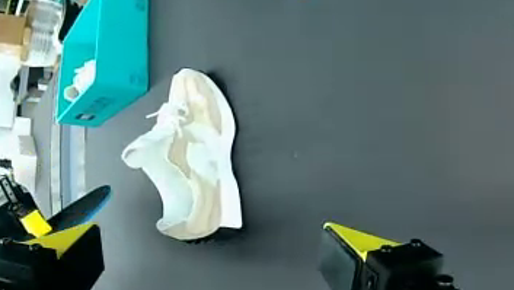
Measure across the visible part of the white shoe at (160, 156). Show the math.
Real size ≈ 16.4 cm
Opposite edges: (123, 159), (230, 151)
Size in pixels = √((230 - 123)² + (159 - 151)²) = 107 px
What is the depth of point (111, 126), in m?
0.867
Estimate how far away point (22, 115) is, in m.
3.896
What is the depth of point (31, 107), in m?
3.748
